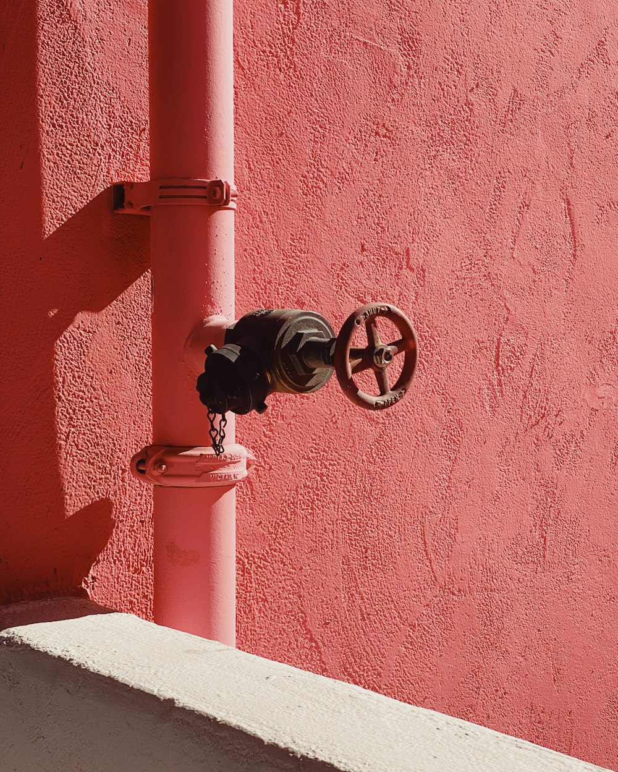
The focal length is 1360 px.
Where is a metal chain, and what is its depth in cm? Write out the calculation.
Pixel: (217, 431)
Edge pixels: (213, 410), (217, 458)
Apparent span = √((217 - 213)² + (458 - 410)²) = 48 px
Actual span ≈ 6.5 cm
Distance from the camera = focal length × actual span / apparent span = 1360 × 6.5 / 48 = 184.2 cm
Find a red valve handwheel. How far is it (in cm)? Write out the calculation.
Pixel: (375, 356)
Edge pixels: (370, 409), (380, 303)
Apparent span = √((380 - 370)² + (409 - 303)²) = 106 px
Actual span ≈ 13.4 cm
Distance from the camera = focal length × actual span / apparent span = 1360 × 13.4 / 106 = 171.9 cm
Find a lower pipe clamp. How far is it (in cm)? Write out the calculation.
Pixel: (191, 466)
Edge pixels: (131, 466), (253, 463)
Apparent span = √((253 - 131)² + (466 - 463)²) = 122 px
Actual span ≈ 16.6 cm
Distance from the camera = focal length × actual span / apparent span = 1360 × 16.6 / 122 = 185.0 cm
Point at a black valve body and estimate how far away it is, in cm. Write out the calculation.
Pixel: (264, 360)
Edge pixels: (199, 395), (329, 326)
Apparent span = √((329 - 199)² + (395 - 326)²) = 147 px
Actual span ≈ 18.8 cm
Distance from the camera = focal length × actual span / apparent span = 1360 × 18.8 / 147 = 173.9 cm
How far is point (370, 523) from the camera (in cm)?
239.4
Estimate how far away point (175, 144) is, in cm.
184.2
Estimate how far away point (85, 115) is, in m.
1.893
